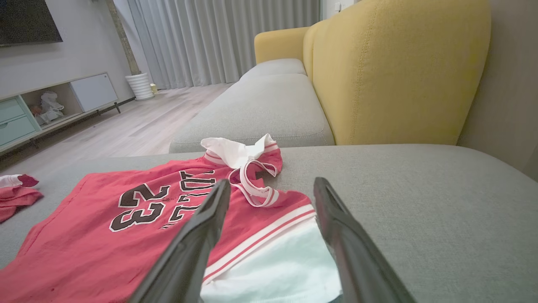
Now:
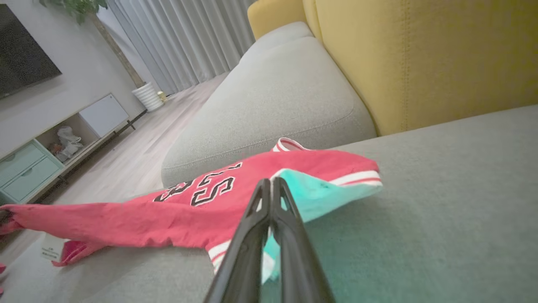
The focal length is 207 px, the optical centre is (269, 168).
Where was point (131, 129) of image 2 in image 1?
[115, 111]
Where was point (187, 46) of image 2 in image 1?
[191, 50]
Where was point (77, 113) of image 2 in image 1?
[68, 83]
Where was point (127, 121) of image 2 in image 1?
[115, 103]
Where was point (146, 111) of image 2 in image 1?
[134, 98]
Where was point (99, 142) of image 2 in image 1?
[81, 115]
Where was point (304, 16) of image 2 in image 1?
[302, 57]
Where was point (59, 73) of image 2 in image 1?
[59, 40]
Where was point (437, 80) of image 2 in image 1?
[371, 120]
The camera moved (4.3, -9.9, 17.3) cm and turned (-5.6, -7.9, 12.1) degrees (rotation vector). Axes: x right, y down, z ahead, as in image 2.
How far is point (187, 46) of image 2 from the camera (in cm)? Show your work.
In image 1: (191, 50)
Lens distortion: small
Without the rotation = (191, 50) rotated by (5.6, 7.9, -12.1) degrees = (194, 45)
Disparity in x = 194 - 187 = 7 px, too small to triangulate
Depth by eye ≈ 332.7 cm
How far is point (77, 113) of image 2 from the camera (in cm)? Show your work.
In image 1: (68, 83)
Lens distortion: too large to triangulate
Depth by eye ≈ 202.4 cm
